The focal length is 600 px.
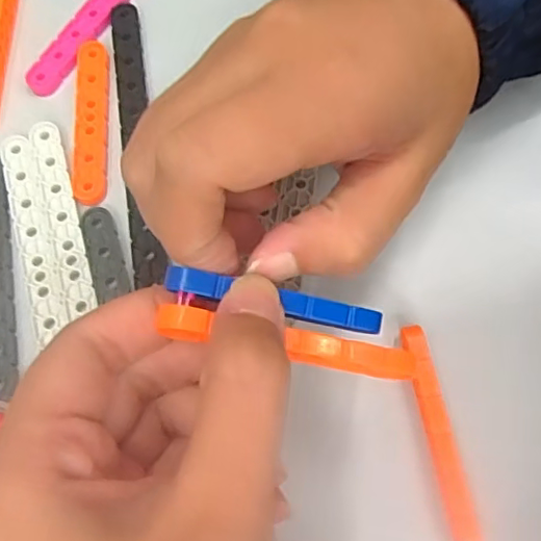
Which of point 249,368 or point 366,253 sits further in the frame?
point 366,253

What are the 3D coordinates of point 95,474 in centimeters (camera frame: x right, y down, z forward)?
(-3.9, 4.5, 13.4)

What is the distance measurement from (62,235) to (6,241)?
0.022 meters

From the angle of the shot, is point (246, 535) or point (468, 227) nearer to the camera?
point (246, 535)

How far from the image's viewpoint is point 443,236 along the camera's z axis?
232 mm

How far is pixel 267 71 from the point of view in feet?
0.454

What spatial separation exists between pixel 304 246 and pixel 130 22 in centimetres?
16.5

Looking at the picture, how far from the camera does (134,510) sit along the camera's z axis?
130 mm

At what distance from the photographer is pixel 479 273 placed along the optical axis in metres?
0.226

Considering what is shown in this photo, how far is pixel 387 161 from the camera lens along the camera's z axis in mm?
161

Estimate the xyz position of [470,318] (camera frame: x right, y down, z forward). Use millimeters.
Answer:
(72, 17, 219)

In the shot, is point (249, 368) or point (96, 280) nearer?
point (249, 368)

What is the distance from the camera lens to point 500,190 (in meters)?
0.239

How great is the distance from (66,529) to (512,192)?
19.8 centimetres

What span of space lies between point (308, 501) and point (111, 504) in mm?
90

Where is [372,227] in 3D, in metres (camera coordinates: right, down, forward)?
(0.026, -0.011, 0.156)

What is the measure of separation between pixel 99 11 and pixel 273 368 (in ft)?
0.669

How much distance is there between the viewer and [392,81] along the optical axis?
14.5cm

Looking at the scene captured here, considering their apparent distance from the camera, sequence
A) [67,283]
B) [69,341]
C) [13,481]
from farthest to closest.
[67,283]
[69,341]
[13,481]

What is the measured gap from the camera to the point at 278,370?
0.436ft

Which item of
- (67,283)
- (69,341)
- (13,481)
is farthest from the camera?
(67,283)

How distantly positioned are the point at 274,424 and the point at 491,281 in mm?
129

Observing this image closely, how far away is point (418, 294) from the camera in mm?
222
